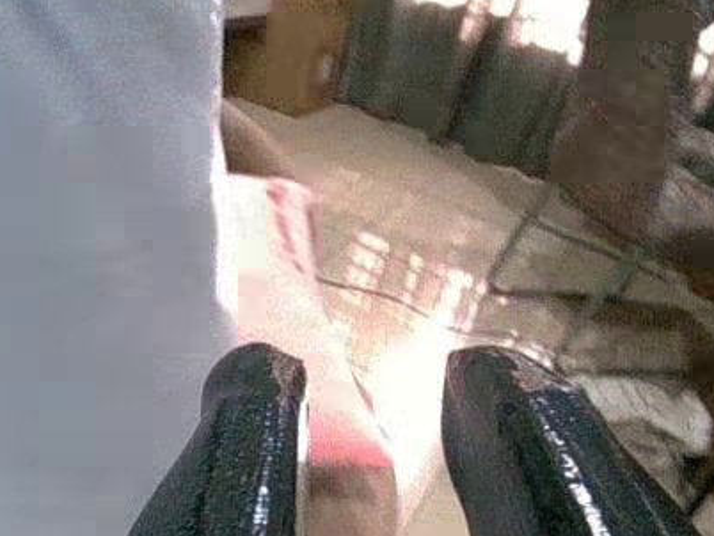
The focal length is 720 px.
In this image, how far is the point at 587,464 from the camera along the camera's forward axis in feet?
0.217

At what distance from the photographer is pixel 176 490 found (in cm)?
6.6

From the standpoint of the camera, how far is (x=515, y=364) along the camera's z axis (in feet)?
0.276

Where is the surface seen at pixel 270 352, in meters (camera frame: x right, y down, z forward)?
(-0.012, 0.011, 0.095)

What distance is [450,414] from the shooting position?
0.101 m

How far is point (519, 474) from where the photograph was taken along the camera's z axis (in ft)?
0.225

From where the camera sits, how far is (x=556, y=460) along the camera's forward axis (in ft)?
0.220

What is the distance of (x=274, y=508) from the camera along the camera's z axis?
0.210 ft

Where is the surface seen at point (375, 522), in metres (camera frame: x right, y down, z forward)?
(0.017, 0.238, 0.661)

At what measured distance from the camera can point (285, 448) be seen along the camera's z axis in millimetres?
71

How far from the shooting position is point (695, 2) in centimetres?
112.2

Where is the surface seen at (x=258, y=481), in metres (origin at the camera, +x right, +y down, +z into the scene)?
(-0.009, 0.020, 0.065)
